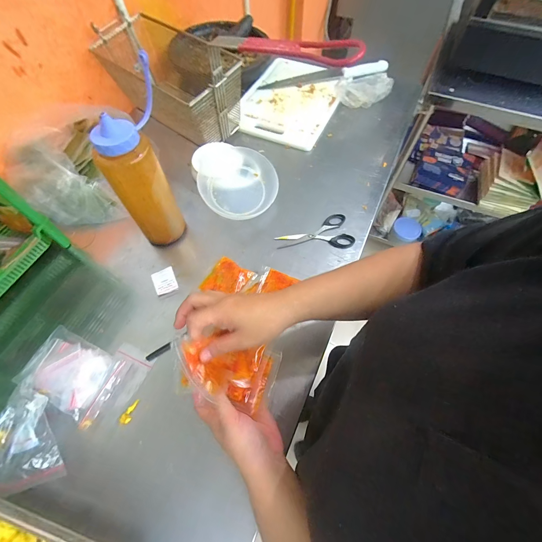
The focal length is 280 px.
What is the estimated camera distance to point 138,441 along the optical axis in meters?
0.396

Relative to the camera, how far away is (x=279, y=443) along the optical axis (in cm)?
32.4

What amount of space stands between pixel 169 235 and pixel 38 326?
1.114 ft

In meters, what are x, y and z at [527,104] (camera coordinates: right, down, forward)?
(0.710, -0.460, 0.770)

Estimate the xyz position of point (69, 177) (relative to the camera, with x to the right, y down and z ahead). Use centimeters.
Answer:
(-40.4, -18.8, 55.8)

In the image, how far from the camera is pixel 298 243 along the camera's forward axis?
55.2cm

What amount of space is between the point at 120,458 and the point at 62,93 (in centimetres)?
76.0

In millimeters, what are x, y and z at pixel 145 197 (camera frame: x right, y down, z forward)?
(-201, -118, 448)

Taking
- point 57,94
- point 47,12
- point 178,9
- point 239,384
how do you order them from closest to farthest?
point 239,384
point 47,12
point 57,94
point 178,9

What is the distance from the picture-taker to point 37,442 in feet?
1.216

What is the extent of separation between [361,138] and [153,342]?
0.668 m

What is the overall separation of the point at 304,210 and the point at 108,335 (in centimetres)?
44.0

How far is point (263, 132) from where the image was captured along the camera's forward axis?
70.1 cm

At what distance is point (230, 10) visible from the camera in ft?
3.294

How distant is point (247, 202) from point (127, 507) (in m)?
0.533

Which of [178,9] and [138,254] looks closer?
[138,254]

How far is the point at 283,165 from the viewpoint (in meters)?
0.645

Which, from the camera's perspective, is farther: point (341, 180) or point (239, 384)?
point (341, 180)

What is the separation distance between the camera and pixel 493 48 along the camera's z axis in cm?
78.3

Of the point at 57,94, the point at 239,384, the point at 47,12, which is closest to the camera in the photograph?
the point at 239,384

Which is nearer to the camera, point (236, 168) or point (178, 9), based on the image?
point (236, 168)

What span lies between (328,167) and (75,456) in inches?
27.46

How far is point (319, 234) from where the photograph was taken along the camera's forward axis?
562 mm
